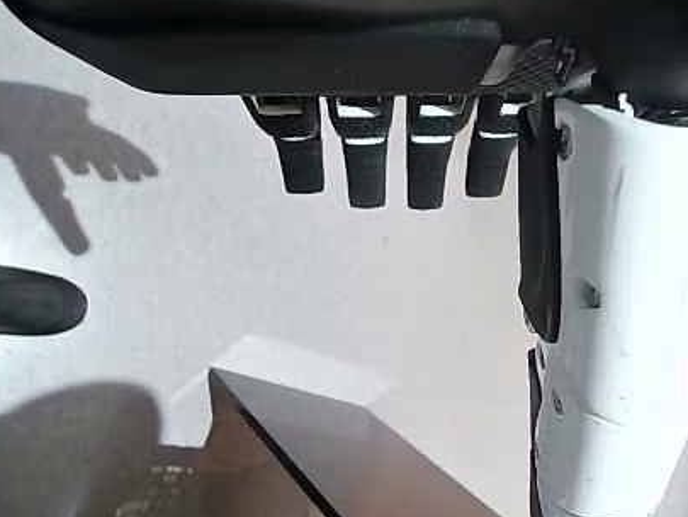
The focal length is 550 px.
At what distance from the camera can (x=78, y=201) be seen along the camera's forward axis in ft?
1.887

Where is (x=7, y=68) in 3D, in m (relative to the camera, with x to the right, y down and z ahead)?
(-0.308, -0.175, 0.537)

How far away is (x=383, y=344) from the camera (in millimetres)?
816

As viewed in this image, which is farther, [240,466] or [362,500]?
[240,466]

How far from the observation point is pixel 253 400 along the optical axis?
1.988 feet

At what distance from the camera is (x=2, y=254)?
1.772 feet

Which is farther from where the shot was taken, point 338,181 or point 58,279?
point 338,181

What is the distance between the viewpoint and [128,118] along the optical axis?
596 mm

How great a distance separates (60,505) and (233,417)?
18.5 cm

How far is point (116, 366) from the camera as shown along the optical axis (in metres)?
0.599

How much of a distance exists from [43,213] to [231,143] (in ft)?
0.683

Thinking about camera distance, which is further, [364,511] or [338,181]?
[338,181]

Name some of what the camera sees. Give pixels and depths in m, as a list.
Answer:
- brown box (406, 507): 0.490 m

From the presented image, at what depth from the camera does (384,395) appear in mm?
822

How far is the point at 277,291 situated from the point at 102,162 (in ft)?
0.809

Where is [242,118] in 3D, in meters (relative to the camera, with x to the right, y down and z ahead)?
(-0.121, -0.168, 0.669)

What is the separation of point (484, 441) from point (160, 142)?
726 mm

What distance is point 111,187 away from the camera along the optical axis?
0.591 meters
